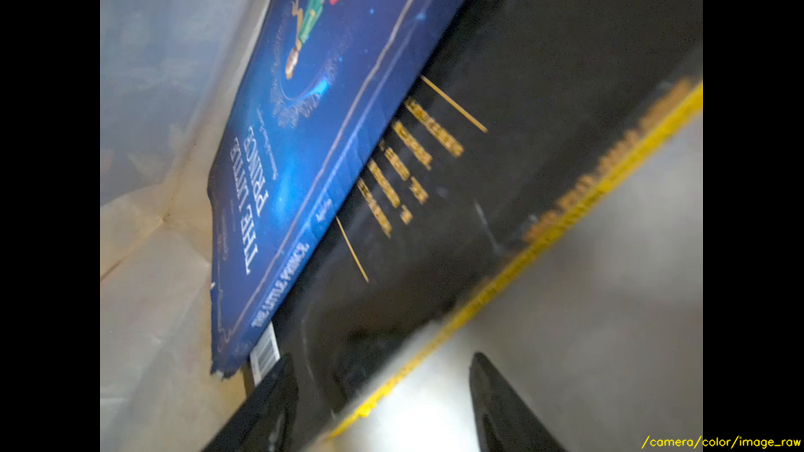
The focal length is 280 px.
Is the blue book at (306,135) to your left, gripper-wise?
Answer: yep
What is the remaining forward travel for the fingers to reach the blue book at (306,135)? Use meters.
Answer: 0.054 metres
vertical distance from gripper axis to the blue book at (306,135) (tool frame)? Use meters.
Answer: up: 0.060 metres
